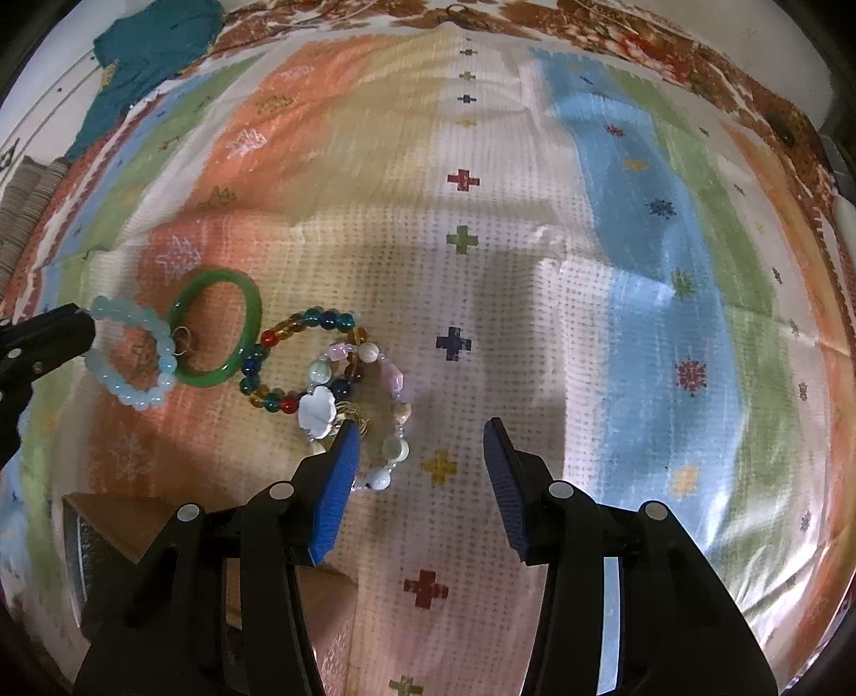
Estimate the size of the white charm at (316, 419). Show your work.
True span ≈ 2.3 cm
Opposite edges: (316, 386), (316, 439)
Apparent span = 439 - 386 = 53 px
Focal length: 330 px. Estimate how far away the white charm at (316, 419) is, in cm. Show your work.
Depth = focal length * true span / apparent span = 330 * 2.3 / 53 = 14.3 cm
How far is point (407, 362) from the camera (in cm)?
15.3
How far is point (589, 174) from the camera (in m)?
0.189
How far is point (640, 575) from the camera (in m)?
0.049
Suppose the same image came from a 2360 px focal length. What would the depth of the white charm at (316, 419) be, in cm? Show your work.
Depth = focal length * true span / apparent span = 2360 * 2.3 / 53 = 102.4 cm
